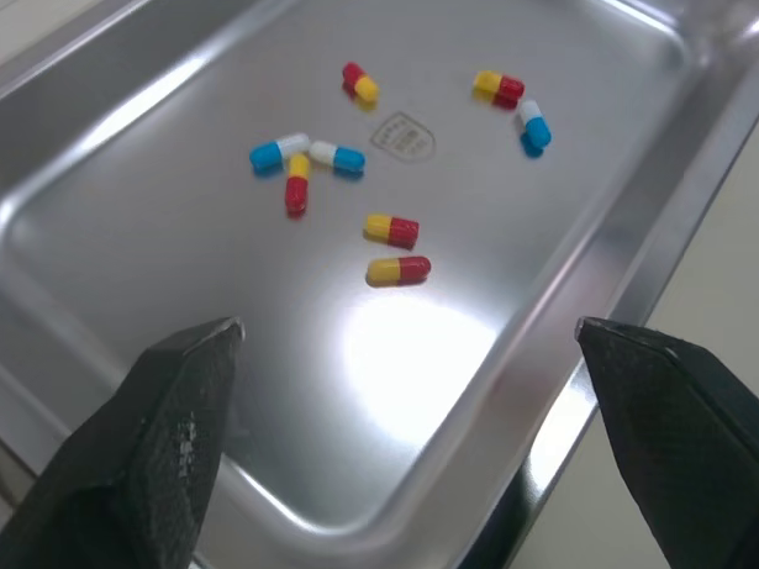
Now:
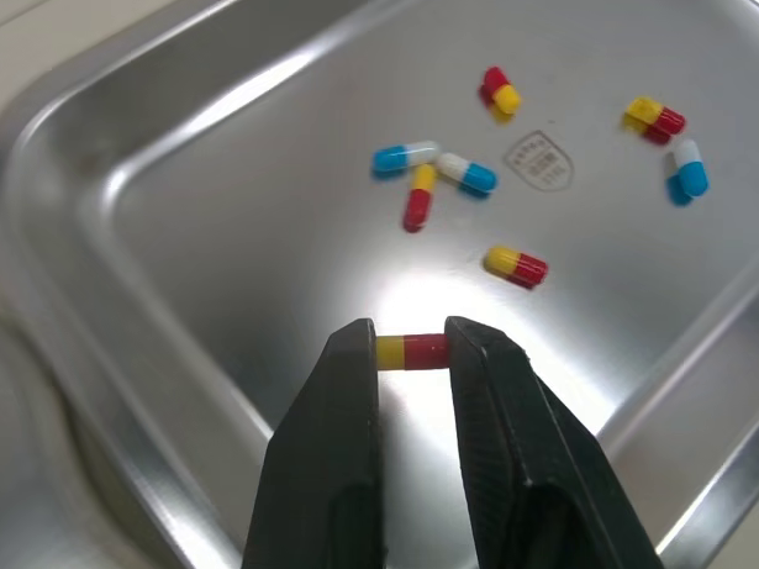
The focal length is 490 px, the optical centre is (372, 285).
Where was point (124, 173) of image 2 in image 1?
[11, 204]
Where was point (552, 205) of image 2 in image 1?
[419, 174]
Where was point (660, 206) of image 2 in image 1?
[515, 160]
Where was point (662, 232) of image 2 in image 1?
[519, 182]
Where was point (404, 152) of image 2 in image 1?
[277, 147]
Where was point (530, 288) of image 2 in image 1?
[408, 247]
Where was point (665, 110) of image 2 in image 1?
[504, 79]
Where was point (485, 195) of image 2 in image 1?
[358, 174]
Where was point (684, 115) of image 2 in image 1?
[521, 81]
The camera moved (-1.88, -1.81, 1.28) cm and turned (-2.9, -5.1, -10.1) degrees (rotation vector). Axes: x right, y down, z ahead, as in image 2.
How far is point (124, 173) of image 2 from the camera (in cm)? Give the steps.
Match in image 1: (11, 204)
Lens distortion: small
Without the rotation = (11, 204) rotated by (2.9, 5.1, 10.1) degrees = (91, 128)
Disparity in y = 128 - 173 = -45 px
Pixels from centre = 128 - 285 = -157 px
Depth = (focal length × move down - pixels from centre × move ahead) / disparity = (490 × (-1.81) - (-157) × 1.28) / (-45) = (-886.9 - (-200.96)) / (-45) = -685.94 / (-45) = 15.2 cm
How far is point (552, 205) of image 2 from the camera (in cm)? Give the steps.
Match in image 1: (419, 174)
Lens distortion: small
Without the rotation = (419, 174) rotated by (2.9, 5.1, 10.1) degrees = (486, 160)
Disparity in x = 486 - 552 = -66 px
Pixels from centre = 486 - 372 = 114 px
Depth = (focal length × move right - pixels from centre × move ahead) / disparity = (490 × (-1.88) - 114 × 1.28) / (-66) = (-921.2 - 145.92) / (-66) = -1067.12 / (-66) = 16.2 cm
